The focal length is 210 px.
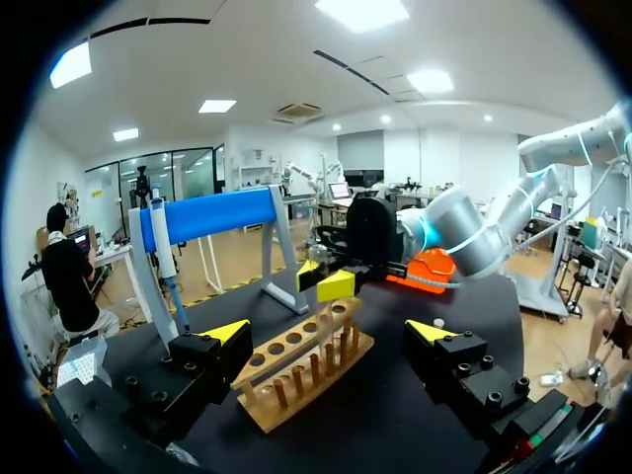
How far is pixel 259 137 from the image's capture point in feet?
14.377

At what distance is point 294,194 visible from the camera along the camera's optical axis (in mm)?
5388

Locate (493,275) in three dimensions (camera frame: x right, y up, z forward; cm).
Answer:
(58.0, -9.6, 55.6)

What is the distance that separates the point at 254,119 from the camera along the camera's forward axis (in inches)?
153.29

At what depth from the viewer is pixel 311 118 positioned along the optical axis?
13.811ft

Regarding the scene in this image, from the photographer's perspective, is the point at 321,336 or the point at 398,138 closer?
the point at 321,336

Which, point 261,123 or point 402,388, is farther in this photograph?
point 261,123

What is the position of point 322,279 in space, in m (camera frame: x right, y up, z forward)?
(-0.004, -0.035, 0.225)

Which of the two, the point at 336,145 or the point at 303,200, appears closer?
the point at 303,200

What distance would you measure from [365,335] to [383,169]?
230.58 inches

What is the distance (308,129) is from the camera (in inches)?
198.22

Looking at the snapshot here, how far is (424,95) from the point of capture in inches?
103.17

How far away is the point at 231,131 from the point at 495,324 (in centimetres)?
517.3

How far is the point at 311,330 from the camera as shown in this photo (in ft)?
0.944

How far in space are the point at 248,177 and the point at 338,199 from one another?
293.8cm

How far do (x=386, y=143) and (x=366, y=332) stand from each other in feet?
19.203

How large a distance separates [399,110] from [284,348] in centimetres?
449.5

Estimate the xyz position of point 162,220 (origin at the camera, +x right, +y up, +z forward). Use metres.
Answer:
(-0.239, 0.039, 0.236)

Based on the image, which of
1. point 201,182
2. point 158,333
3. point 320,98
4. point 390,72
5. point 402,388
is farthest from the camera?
point 201,182

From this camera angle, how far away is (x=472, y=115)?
273.8 centimetres

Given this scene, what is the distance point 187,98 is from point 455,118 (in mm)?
5083

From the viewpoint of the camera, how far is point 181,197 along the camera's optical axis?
4.472m

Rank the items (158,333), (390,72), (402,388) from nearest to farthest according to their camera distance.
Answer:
(402,388) → (158,333) → (390,72)
